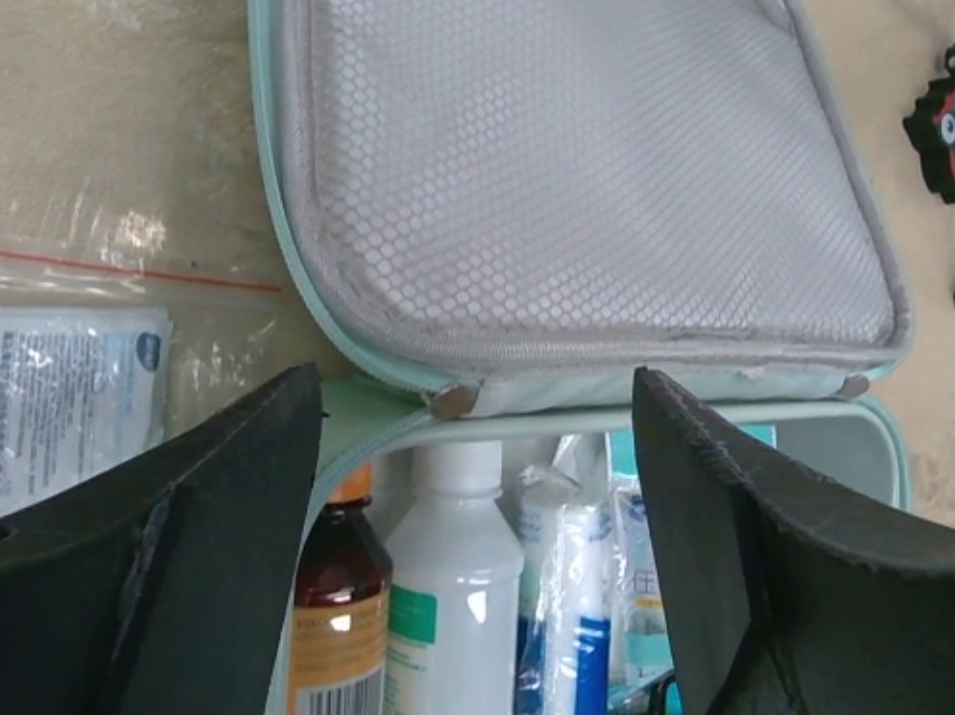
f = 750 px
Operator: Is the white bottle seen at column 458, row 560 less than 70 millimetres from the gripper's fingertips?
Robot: no
